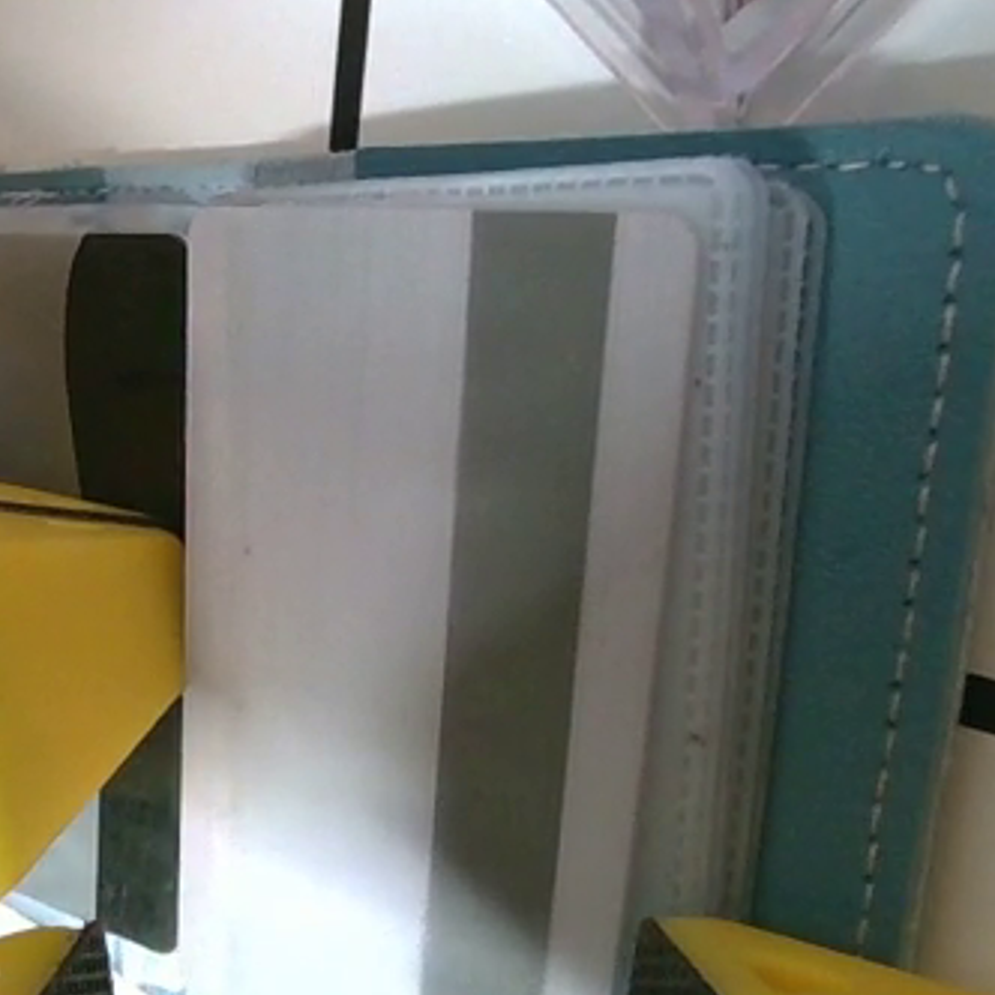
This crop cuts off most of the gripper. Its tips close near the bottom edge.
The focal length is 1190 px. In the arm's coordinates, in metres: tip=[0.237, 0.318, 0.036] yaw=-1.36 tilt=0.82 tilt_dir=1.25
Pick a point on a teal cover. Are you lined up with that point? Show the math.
Teal cover: pixel (924, 199)
Going straight down, the gripper lands at: (480, 931)
Offset right in the picture ≈ 0.034 m
Offset up in the picture ≈ 0.058 m
Picture right, in the arm's axes = (cos(yaw), sin(yaw)) = (cos(-1.36), sin(-1.36)) = (0.209, -0.978)
Picture up, in the arm's axes = (-sin(yaw), cos(yaw)) = (0.978, 0.209)
Move = offset right * picture right + offset up * picture up = 0.034 * (0.209, -0.978) + 0.058 * (0.978, 0.209) = (0.064, -0.021) m
Goal = tip + move = (0.237, 0.318) + (0.064, -0.021) = (0.301, 0.297) m
Distance to move = sqrt(0.064^2 + (-0.021)^2) = 0.067 m
Lined up (within 0.02 m)? 0.067 >= 0.02, so no
